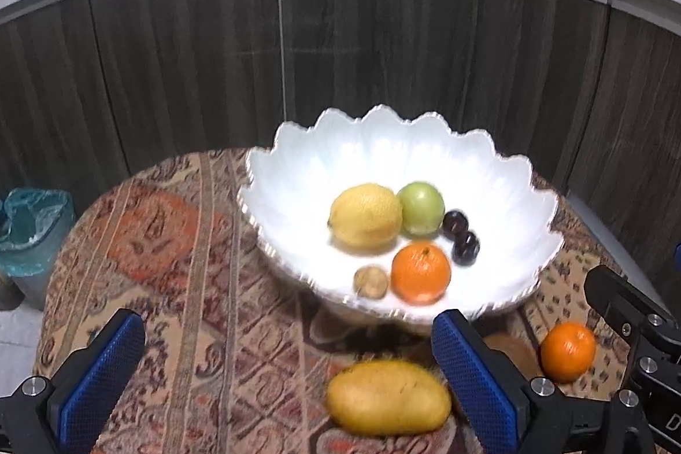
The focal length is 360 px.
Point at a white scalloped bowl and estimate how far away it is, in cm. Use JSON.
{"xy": [293, 180], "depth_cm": 35.2}
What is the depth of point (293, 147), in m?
0.36
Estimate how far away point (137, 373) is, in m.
0.22
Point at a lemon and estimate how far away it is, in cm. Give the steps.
Pixel: (364, 218)
Endpoints: (329, 216), (402, 216)
Span in pixels = 402 - 329 = 73 px
Physical span ≈ 6.0 cm
Depth = focal length · physical span / span in pixels = 360 · 6.0 / 73 = 29.6 cm
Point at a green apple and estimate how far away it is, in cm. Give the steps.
Pixel: (422, 203)
Endpoints: (417, 181), (426, 234)
Span in pixels = √((426 - 417)² + (234 - 181)²) = 54 px
Physical span ≈ 4.7 cm
Depth = focal length · physical span / span in pixels = 360 · 4.7 / 54 = 31.3 cm
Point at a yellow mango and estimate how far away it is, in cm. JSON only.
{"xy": [373, 399], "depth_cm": 17.4}
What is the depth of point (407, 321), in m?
0.19
